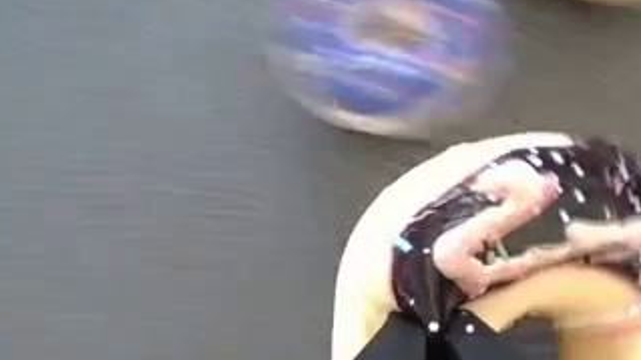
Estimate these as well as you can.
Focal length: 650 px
### Estimate how far from the lens the point at (354,141) is.
1) 48 mm
2) 73 mm
3) 111 mm
4) 168 mm
4

### I want to know how far the point at (420,85) is from the camera.
1) 149 mm
2) 270 mm
1

### Between the point at (286,186) and the point at (605,318), which is at greater depth?
1) the point at (605,318)
2) the point at (286,186)
2

### The point at (320,23): less than 80 mm from camera?
1) No
2) Yes
1

### The point at (71,123) is how far from the camera?
1) 307 mm
2) 183 mm
2

### Tell me the distance from the viewpoint to the point at (308,196).
1) 76 mm
2) 167 mm
3) 113 mm
2

### How far is the point at (308,196) to the point at (354,141)?
18 mm

